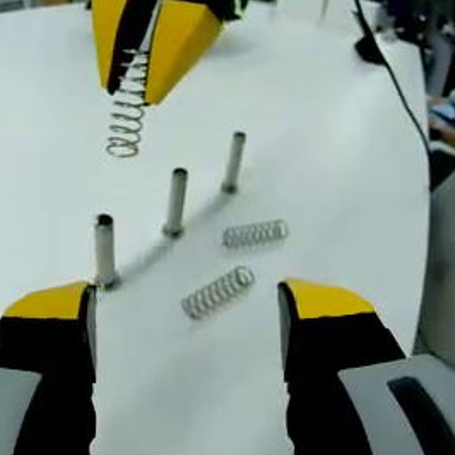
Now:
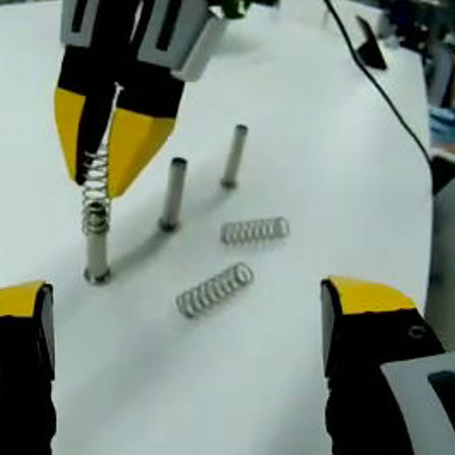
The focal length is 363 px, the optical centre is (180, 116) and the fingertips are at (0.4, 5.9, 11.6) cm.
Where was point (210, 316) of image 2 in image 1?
[213, 317]
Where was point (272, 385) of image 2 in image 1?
[272, 386]
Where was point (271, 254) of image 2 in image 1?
[270, 255]
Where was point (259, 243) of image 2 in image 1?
[259, 246]
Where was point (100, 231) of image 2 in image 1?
[108, 240]
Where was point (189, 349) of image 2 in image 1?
[193, 351]
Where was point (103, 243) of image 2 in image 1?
[111, 252]
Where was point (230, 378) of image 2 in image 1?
[233, 377]
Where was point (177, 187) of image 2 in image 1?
[179, 195]
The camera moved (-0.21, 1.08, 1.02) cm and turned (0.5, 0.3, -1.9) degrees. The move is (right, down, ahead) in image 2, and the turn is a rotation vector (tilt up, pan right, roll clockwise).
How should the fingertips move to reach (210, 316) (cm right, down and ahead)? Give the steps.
Match in image 1: (213, 317)
Lens distortion: too large to triangulate
Depth by eye ≈ 19.5 cm
Right of the camera ≈ 1.8 cm
Down from the camera ≈ 12.0 cm
From the fingertips = (right, down, depth) - fingertips = (1.8, 12.0, 19.5) - (0.4, 5.9, 11.6) = (1.4, 6.1, 7.9) cm
Would closing now pinch that exact spot? no
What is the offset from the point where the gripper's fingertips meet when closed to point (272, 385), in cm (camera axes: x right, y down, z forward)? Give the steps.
Match in image 1: (272, 386)
Lens distortion: noticeable, but triangulation still works here
With the camera's turn undone = (272, 386) rotated by (-0.5, -0.3, 1.9) degrees = (261, 394)
Shift in x = 261 - 272 = -11 px
Pixels from centre = 261 - 180 = 81 px
Depth = (focal length * move right - pixels from centre * move ahead) / shift = (363 * (-0.21) - 81 * 1.02) / (-11) = (-76.23 - 82.62) / (-11) = -158.85 / (-11) = 14.4 cm
Right of the camera ≈ 4.7 cm
Down from the camera ≈ 13.8 cm
From the fingertips = (right, down, depth) - fingertips = (4.7, 13.8, 14.4) - (0.4, 5.9, 11.6) = (4.3, 7.9, 2.8) cm
Would closing now pinch that exact spot? no
